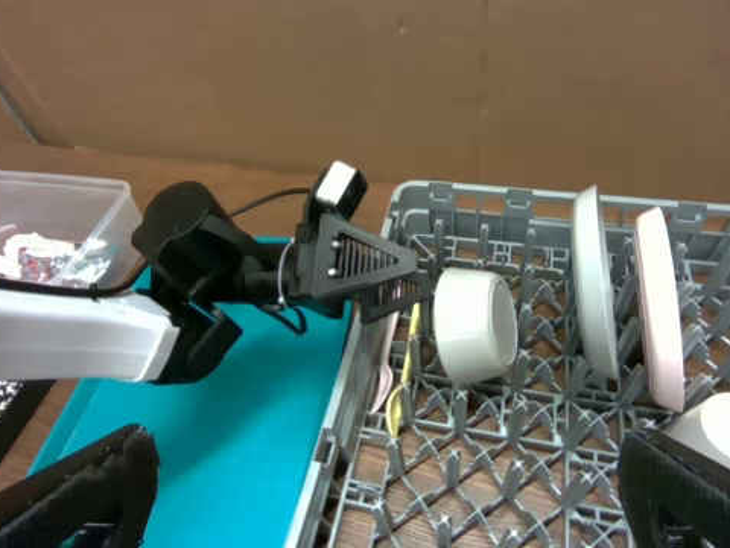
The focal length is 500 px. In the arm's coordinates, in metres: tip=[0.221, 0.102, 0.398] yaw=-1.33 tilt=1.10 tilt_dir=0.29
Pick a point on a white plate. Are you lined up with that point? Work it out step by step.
White plate: pixel (592, 273)
Where the gripper would land, going straight down: below the picture
Offset right in the picture ≈ 0.142 m
Offset up in the picture ≈ 0.212 m
Picture right, in the arm's axes = (cos(yaw), sin(yaw)) = (cos(-1.33), sin(-1.33)) = (0.238, -0.971)
Picture up, in the arm's axes = (-sin(yaw), cos(yaw)) = (0.971, 0.238)
Move = offset right * picture right + offset up * picture up = 0.142 * (0.238, -0.971) + 0.212 * (0.971, 0.238) = (0.240, -0.087) m
New position = tip + move = (0.221, 0.102) + (0.240, -0.087) = (0.461, 0.015) m
Distance to move = sqrt(0.240^2 + (-0.087)^2) = 0.255 m
Lined up (within 0.02 m)? 0.255 >= 0.02, so no
